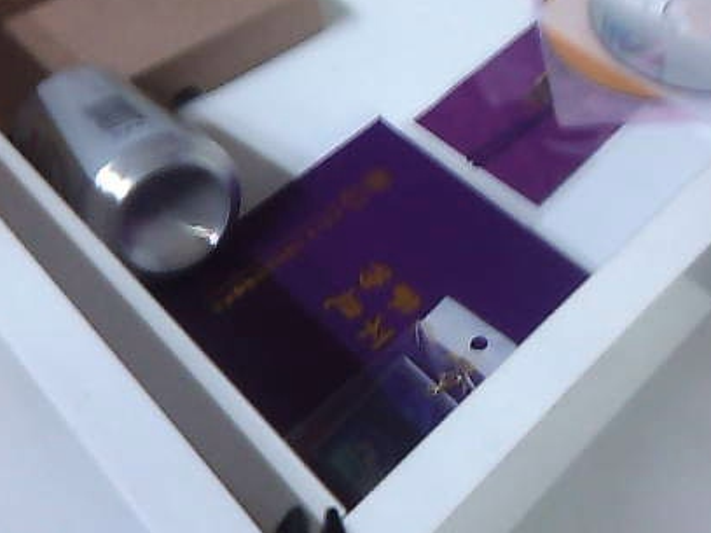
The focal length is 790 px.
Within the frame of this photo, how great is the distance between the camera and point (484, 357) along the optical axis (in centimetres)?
31.5

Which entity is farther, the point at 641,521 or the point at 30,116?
the point at 641,521

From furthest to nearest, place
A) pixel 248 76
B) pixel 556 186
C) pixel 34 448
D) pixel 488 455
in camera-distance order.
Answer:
pixel 34 448 → pixel 248 76 → pixel 556 186 → pixel 488 455

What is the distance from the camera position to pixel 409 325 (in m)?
0.325

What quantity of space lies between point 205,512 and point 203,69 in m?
0.290

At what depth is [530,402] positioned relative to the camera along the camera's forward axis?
0.215 metres

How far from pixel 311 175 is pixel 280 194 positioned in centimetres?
1.8

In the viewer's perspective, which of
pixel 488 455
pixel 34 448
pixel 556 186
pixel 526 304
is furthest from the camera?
pixel 34 448

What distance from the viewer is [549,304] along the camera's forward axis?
0.327 m

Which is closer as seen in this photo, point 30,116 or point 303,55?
point 30,116

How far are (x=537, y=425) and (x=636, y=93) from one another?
262mm

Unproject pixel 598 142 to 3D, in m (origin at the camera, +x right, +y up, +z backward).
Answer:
(0.125, 0.064, -0.402)

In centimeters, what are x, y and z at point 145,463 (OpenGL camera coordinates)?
(-4.9, -4.6, -19.3)

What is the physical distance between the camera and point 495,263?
0.340 meters

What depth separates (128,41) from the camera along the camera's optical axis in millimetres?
413

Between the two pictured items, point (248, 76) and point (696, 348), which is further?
point (696, 348)

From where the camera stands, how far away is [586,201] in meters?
0.384

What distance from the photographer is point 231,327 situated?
1.083 ft

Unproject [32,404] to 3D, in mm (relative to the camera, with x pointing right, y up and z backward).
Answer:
(-204, -87, -521)

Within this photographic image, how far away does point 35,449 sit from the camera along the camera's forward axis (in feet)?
1.660

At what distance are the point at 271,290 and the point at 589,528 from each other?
0.838 feet

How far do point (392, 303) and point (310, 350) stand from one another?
39mm

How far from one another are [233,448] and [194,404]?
17mm
